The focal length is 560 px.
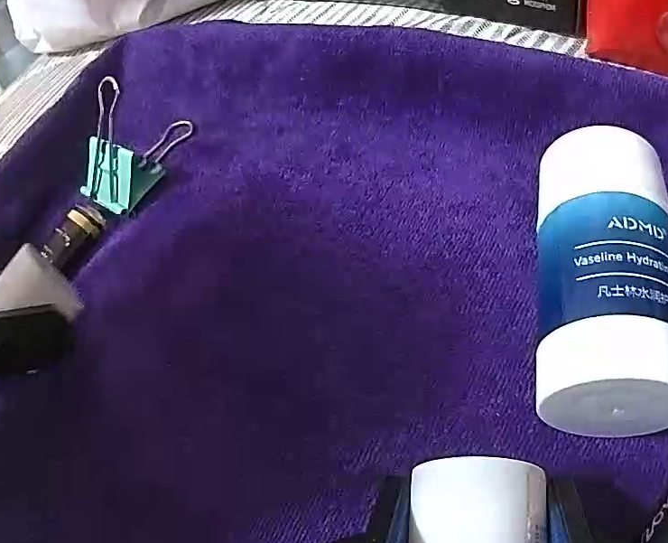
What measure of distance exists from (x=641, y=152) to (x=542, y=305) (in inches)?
2.01

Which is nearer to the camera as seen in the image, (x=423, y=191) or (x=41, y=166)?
(x=423, y=191)

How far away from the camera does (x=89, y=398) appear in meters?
0.17

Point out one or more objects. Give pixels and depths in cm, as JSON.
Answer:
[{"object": "white cylinder", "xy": [477, 538], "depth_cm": 9.1}, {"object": "blue-and-white bottle", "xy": [612, 280], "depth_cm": 10.4}]

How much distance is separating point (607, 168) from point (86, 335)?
0.580 feet

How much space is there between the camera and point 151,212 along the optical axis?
8.48 inches

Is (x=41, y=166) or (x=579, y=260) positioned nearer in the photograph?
(x=579, y=260)

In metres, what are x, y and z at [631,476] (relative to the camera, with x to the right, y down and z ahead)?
(0.068, 0.047, 0.109)

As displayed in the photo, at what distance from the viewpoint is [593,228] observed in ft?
0.37

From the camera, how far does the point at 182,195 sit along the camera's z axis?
0.21m

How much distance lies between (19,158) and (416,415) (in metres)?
0.22

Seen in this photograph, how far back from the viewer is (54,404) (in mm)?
176

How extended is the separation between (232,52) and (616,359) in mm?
200

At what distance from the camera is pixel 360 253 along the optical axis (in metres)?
0.17

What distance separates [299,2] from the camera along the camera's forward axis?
12.25 inches

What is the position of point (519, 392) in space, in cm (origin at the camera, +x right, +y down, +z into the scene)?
(4.6, 3.0, 13.0)

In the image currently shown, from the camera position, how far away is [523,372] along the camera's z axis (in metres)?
0.13

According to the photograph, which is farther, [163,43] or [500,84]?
[163,43]
